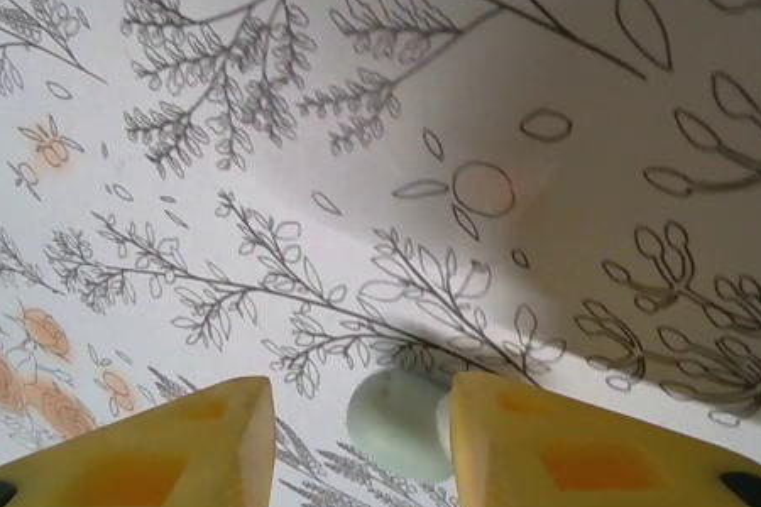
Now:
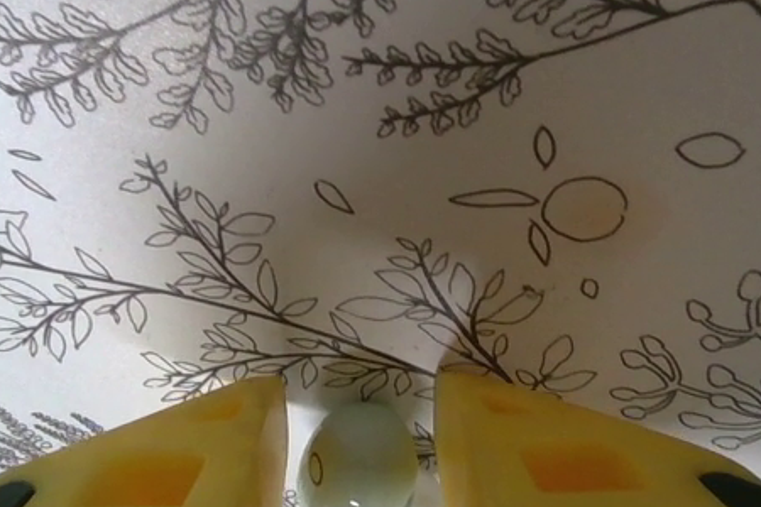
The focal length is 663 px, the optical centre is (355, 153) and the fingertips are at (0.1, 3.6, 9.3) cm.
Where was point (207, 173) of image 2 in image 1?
[254, 196]
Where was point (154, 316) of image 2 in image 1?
[260, 310]
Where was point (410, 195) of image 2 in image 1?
[368, 195]
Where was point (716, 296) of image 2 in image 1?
[623, 255]
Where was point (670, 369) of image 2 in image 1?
[625, 334]
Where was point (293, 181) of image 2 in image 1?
[300, 195]
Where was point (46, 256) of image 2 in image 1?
[194, 268]
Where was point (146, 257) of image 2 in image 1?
[242, 263]
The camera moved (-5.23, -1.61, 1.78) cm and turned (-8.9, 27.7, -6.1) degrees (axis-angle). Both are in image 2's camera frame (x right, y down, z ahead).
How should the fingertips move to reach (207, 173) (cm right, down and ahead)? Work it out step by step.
Same point in image 1: (254, 196)
Lens distortion: small
Corrected for the turn = (254, 196) rotated by (8.9, -27.7, 6.1) degrees = (-133, 55)
Parallax in x = -133 - 207 = -340 px
Pixels from centre = -133 - 355 = -488 px
Depth = (focal length × move right - pixels from centre × move ahead) / parallax = (663 × (-5.23) - (-488) × 1.78) / (-340) = (-3467.49 - (-868.64)) / (-340) = -2598.85 / (-340) = 7.6 cm
Right of the camera = (x - centre x) × depth / focal length = (207 - 355) × 7.6 / 663 = -1.7 cm
Down from the camera = (y - centre y) × depth / focal length = (173 - 153) × 7.6 / 663 = 0.2 cm
Offset = (right, down, depth) - fingertips = (-1.7, 0.2, 7.6) - (0.1, 3.6, 9.3) = (-1.8, -3.4, -1.7) cm
Between the fingers? no
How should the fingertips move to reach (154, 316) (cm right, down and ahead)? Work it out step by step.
Same point in image 1: (260, 310)
Lens distortion: small
Corrected for the turn = (260, 310) rotated by (8.9, -27.7, 6.1) degrees = (-131, 192)
Parallax in x = -131 - 154 = -285 px
Pixels from centre = -131 - 355 = -486 px
Depth = (focal length × move right - pixels from centre × move ahead) / parallax = (663 × (-5.23) - (-486) × 1.78) / (-285) = (-3467.49 - (-865.08)) / (-285) = -2602.41 / (-285) = 9.1 cm
Right of the camera = (x - centre x) × depth / focal length = (154 - 355) × 9.1 / 663 = -2.8 cm
Down from the camera = (y - centre y) × depth / focal length = (316 - 153) × 9.1 / 663 = 2.2 cm
Offset = (right, down, depth) - fingertips = (-2.8, 2.2, 9.1) - (0.1, 3.6, 9.3) = (-2.9, -1.4, -0.2) cm
Between the fingers? maybe
